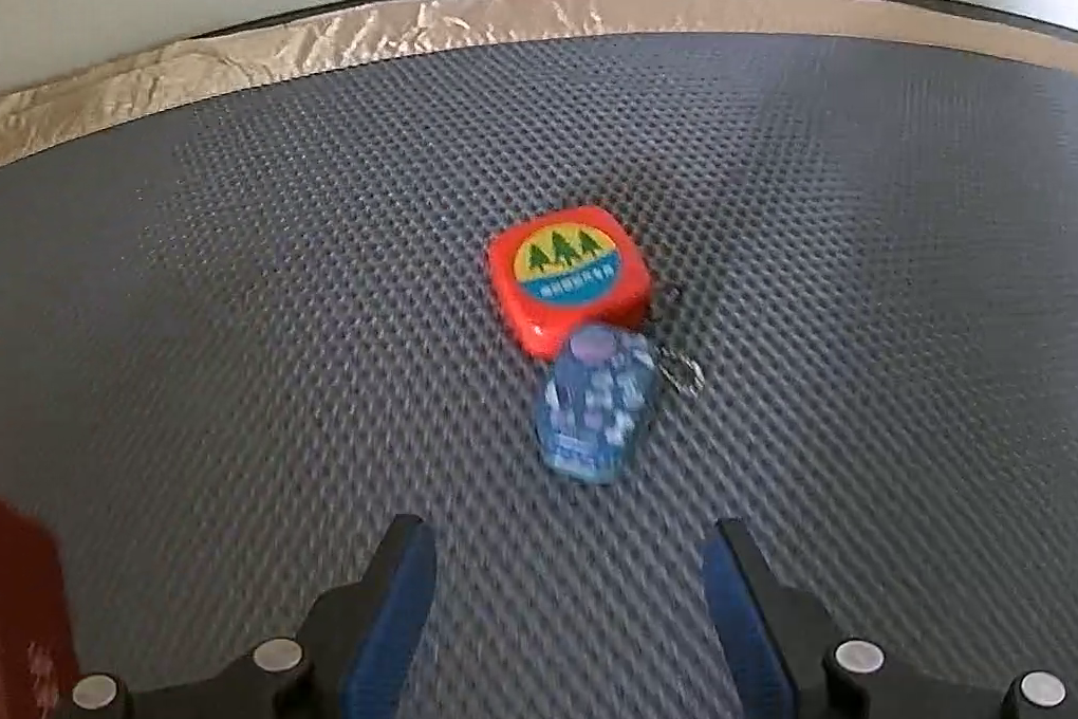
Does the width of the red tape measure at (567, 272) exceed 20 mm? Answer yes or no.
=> Yes
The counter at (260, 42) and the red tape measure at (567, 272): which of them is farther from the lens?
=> The counter
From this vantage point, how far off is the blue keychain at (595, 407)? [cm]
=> 18.1 cm
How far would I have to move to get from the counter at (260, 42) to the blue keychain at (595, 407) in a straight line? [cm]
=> 31.1 cm
